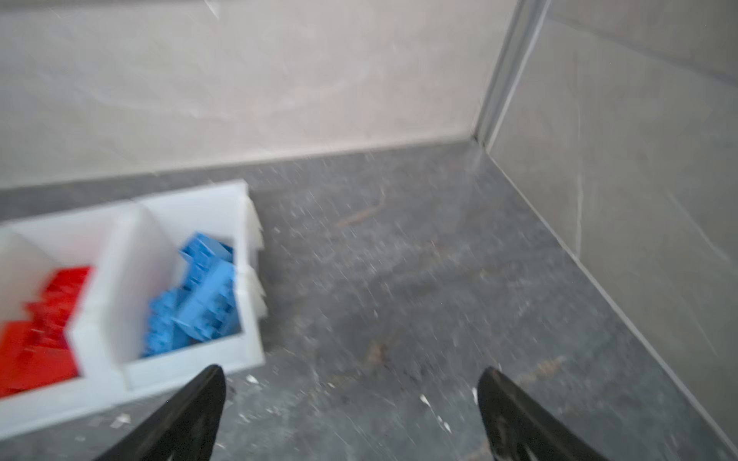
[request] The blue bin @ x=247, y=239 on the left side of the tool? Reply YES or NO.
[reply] YES
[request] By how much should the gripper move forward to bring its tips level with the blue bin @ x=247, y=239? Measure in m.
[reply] around 0.159 meters
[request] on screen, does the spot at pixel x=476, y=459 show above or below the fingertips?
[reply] below
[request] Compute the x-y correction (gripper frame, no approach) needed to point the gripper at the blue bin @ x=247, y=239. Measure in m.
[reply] left 0.101 meters and down 0.032 meters
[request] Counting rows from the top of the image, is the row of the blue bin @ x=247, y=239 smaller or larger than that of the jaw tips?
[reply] smaller
